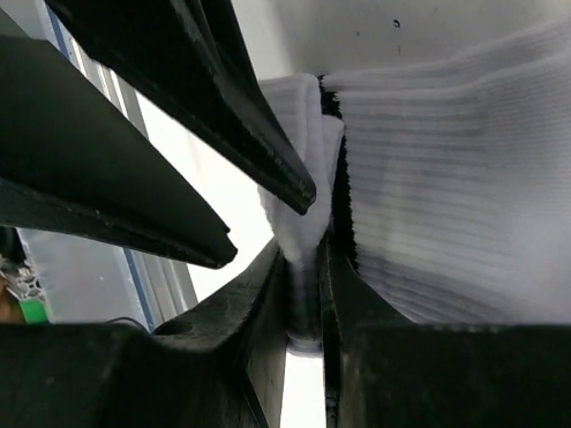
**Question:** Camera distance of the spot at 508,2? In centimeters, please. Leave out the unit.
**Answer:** 8.8

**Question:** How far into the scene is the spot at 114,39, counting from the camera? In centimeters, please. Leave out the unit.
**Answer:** 6.0

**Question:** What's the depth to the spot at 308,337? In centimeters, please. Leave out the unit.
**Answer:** 13.2

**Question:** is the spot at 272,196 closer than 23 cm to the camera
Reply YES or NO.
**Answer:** YES

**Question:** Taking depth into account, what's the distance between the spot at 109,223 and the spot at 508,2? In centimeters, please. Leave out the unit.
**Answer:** 9.1

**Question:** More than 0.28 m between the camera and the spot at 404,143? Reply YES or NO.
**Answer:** NO

